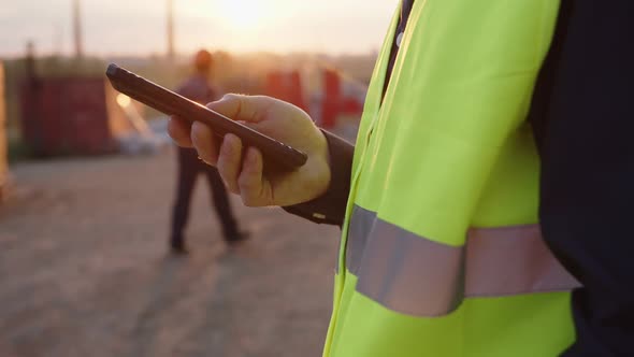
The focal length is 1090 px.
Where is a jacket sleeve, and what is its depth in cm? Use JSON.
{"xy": [336, 188], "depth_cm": 138.1}
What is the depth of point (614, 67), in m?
0.906
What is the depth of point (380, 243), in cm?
102.6
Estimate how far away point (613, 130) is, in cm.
90.7
